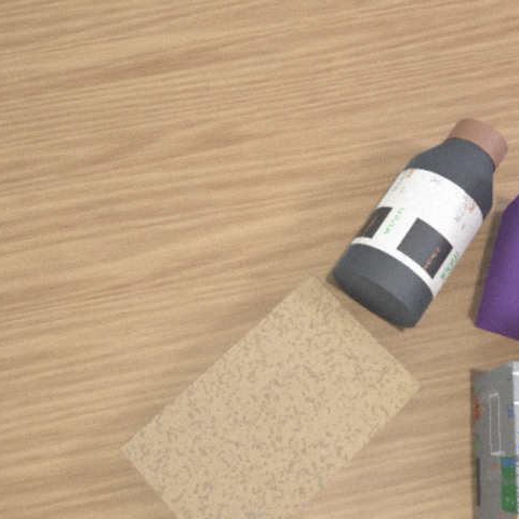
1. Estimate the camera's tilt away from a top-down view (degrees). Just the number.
17
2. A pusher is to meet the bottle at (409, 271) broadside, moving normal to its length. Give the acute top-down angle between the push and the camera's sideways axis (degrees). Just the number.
38
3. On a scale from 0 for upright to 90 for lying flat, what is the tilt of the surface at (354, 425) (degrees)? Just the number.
90
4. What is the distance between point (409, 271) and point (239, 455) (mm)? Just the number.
112
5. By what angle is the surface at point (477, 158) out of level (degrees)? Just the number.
30
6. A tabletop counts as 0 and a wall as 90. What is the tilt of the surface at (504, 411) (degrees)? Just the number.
90
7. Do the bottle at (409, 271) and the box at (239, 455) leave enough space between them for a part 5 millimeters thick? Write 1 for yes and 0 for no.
1
